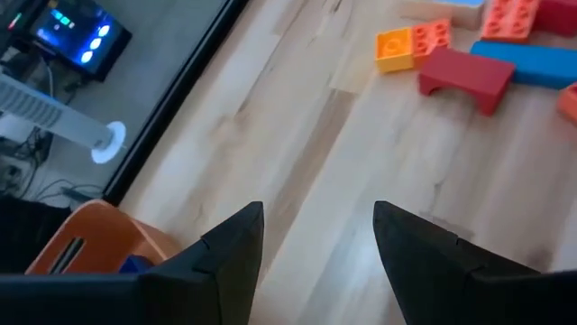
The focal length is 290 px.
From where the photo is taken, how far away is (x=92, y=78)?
2.219 meters

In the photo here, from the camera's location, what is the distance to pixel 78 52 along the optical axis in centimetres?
208.0

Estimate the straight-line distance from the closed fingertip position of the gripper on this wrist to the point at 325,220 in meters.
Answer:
0.146

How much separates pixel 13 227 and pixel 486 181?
2038 millimetres

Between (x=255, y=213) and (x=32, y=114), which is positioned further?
(x=32, y=114)

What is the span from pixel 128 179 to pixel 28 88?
1.590 meters

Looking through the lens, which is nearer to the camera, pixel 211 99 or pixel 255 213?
pixel 255 213

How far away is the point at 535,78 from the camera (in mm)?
218

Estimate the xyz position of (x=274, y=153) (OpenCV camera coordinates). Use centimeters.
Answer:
(-1.7, -1.2, 30.0)

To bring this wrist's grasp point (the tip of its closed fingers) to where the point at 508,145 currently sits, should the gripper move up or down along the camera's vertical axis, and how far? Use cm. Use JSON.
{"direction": "up", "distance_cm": 3.3}

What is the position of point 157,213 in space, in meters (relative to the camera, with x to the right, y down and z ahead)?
(-0.154, 0.056, 0.334)

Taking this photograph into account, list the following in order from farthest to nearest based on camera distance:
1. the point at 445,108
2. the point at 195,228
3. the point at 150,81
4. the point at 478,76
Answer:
the point at 150,81 > the point at 195,228 > the point at 445,108 > the point at 478,76

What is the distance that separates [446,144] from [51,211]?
81.18 inches

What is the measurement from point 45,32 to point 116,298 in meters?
2.640

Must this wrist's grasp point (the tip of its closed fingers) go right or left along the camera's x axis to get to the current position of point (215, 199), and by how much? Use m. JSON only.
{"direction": "left", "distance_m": 0.090}

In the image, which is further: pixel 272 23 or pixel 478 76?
pixel 272 23

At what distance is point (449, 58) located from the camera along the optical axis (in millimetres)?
230

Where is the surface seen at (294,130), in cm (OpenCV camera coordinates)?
(0.3, -3.5, 30.0)

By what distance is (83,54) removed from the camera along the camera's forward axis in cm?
210.0

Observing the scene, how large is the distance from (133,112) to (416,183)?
2.025 metres

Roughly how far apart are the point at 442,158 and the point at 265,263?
173mm

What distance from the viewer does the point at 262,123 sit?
0.321 metres

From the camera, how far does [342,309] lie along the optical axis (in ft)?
0.725

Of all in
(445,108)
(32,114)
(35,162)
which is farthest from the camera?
(35,162)

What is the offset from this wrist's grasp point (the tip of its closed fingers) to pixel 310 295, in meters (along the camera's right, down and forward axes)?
(0.006, 0.086, 0.124)

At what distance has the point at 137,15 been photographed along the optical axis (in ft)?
7.824

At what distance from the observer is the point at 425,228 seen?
80 mm
